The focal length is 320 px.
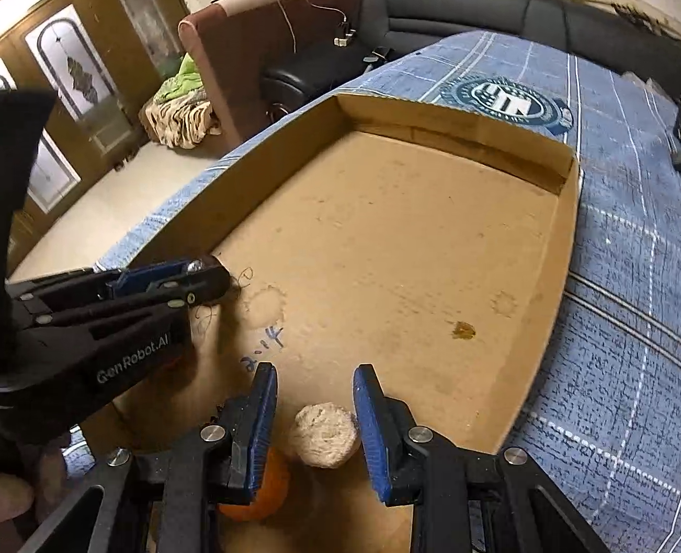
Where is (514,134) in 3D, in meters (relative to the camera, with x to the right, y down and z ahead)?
(0.120, -0.097, 0.180)

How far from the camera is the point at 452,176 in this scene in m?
0.208

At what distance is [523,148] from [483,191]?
0.045 m

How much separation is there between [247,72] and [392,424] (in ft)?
4.907

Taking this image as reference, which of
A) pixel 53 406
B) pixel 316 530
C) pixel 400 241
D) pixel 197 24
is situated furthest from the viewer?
pixel 197 24

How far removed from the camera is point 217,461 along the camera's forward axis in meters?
0.066

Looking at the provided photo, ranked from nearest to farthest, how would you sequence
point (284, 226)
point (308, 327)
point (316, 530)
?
point (316, 530) < point (308, 327) < point (284, 226)

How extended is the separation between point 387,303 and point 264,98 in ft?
4.824

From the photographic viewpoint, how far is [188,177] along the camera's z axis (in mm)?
1780

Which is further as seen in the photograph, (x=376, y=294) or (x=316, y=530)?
(x=376, y=294)

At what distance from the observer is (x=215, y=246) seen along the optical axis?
20.9cm

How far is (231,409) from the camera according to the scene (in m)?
0.086

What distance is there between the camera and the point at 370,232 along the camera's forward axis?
190 millimetres

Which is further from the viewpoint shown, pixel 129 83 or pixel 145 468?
pixel 129 83

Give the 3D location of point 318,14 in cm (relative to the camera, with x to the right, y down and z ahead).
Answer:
(-6.8, -125.2, 115.1)

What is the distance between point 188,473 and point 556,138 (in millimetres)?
338

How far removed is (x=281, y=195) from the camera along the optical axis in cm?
22.8

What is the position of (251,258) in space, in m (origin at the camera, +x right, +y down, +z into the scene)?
(-0.055, -0.011, 0.194)

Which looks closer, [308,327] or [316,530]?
[316,530]

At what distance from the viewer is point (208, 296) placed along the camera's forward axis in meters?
0.161

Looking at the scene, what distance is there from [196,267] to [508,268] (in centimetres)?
17.4

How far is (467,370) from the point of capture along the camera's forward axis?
13.3cm

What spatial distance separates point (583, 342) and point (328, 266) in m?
0.148
